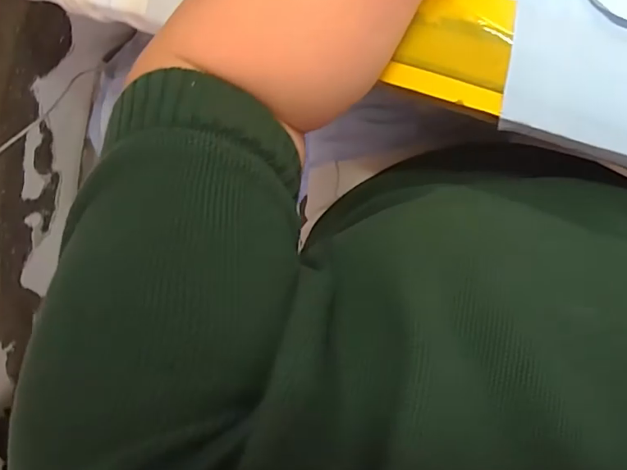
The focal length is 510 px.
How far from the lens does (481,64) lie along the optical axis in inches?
9.65

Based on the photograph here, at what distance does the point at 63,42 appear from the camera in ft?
2.030

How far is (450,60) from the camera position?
251mm

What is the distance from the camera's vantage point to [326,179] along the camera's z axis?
46.2 centimetres

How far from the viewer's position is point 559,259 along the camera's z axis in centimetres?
20.5

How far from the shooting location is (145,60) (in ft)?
0.733

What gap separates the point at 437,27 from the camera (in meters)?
0.250
